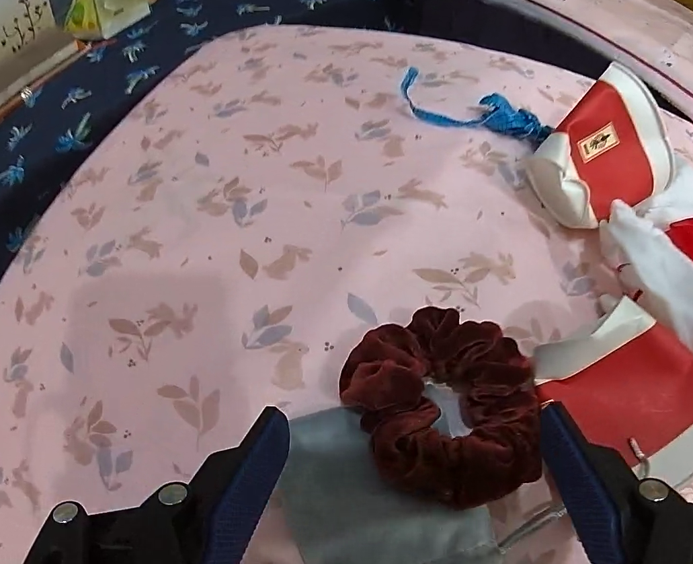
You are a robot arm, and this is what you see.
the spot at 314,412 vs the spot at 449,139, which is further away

the spot at 449,139

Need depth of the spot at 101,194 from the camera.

25.6 cm

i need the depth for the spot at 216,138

27.8 cm

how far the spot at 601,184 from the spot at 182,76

36.7 cm

